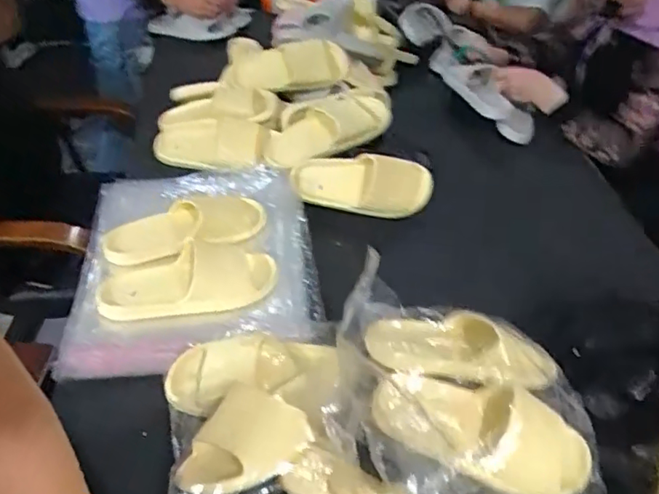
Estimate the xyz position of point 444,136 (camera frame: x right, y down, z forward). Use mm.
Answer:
(251, -241, 1233)

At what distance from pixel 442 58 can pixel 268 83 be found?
460mm

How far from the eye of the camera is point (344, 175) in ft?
3.396

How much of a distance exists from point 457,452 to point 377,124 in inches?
27.28

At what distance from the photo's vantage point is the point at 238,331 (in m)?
0.808

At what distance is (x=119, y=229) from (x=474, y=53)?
3.194ft

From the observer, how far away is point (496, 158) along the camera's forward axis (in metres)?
1.236

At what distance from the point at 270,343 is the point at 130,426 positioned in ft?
0.675

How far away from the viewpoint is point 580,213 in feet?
3.860

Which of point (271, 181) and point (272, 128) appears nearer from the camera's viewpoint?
point (271, 181)

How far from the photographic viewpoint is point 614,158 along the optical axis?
1.239m

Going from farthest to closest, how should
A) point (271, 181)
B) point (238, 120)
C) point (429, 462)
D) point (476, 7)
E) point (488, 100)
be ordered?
point (476, 7) > point (488, 100) > point (238, 120) > point (271, 181) > point (429, 462)

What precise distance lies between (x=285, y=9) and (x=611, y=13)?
882 mm

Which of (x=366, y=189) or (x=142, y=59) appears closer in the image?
(x=366, y=189)

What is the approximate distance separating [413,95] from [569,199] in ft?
1.308

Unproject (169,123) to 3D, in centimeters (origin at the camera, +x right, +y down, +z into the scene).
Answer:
(-34.5, -26.7, 121.9)

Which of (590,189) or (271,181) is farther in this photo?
(590,189)

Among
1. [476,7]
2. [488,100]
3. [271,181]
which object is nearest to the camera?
[271,181]

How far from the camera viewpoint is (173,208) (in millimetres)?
980

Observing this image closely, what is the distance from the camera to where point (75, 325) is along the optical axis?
2.621ft

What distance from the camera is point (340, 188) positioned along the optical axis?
3.403 feet

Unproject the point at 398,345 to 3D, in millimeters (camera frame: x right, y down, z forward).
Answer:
(81, 115, 665)

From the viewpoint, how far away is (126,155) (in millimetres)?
1863
